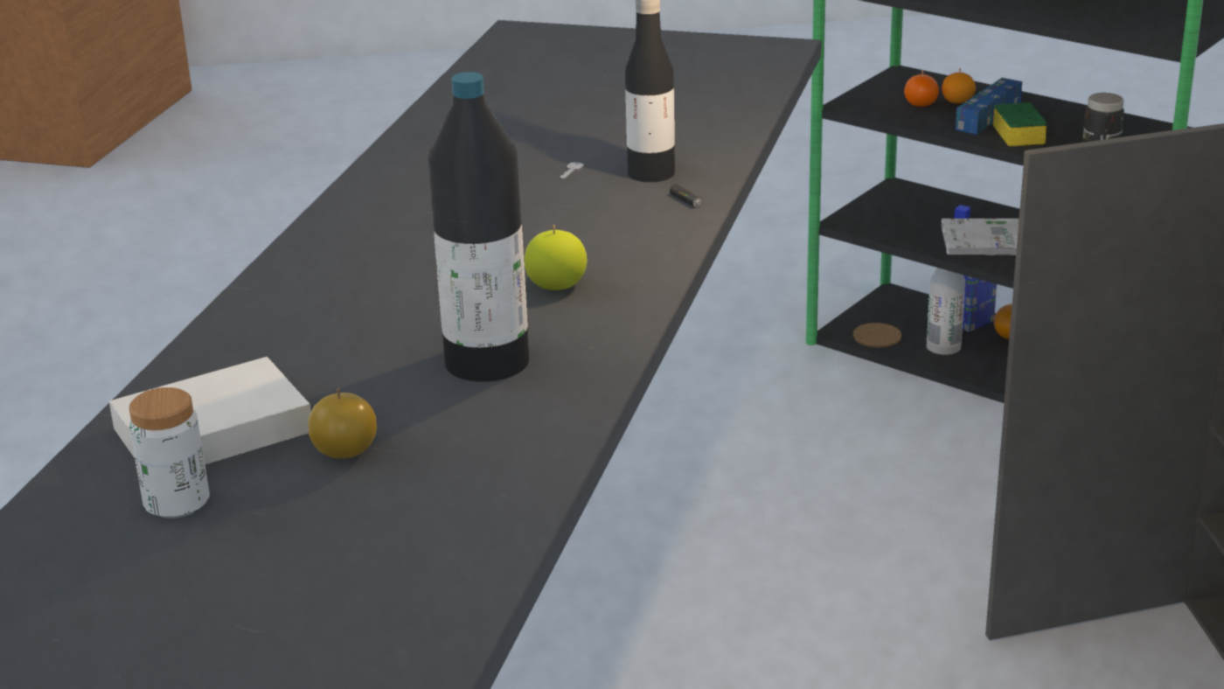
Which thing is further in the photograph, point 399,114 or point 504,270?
point 399,114

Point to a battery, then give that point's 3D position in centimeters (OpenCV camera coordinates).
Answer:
(685,195), at (9.0, -18.2, 226.2)

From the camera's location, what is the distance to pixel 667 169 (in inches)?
91.73

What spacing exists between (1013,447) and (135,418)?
4.511ft

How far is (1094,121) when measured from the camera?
3.095 m

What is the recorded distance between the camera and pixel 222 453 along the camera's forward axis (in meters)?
1.771

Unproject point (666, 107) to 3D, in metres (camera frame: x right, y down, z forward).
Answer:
(0.067, -0.292, 2.291)

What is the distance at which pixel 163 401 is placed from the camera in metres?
1.655

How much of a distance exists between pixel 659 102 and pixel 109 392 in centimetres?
162.9

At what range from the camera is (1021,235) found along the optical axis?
2.443 metres

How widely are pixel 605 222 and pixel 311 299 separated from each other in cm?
37.6

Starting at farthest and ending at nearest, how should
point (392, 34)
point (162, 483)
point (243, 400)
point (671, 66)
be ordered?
point (392, 34) > point (671, 66) > point (243, 400) > point (162, 483)

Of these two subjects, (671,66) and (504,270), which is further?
(671,66)

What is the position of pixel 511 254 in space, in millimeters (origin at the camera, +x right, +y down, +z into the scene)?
(-100, -90, 1841)

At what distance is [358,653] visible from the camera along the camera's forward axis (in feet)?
4.930

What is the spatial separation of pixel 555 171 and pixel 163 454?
0.854 meters

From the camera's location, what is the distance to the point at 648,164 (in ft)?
7.608

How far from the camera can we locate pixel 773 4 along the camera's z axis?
205.98 inches
